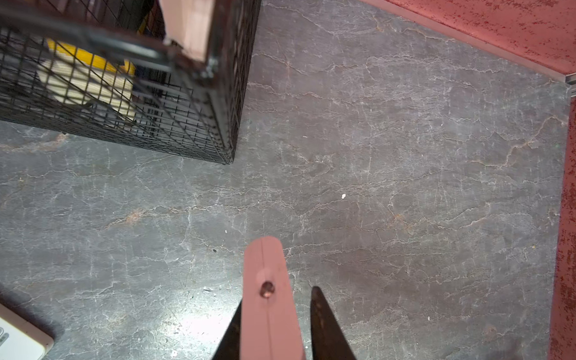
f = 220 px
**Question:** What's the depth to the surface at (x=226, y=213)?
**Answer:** Maybe 11.0 inches.

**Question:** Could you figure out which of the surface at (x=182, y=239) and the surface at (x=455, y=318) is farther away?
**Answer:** I'd go with the surface at (x=455, y=318).

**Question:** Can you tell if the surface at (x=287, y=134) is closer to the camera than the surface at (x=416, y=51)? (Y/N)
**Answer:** Y.

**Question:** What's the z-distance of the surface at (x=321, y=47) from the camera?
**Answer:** The camera is 12.4 inches from the surface at (x=321, y=47).

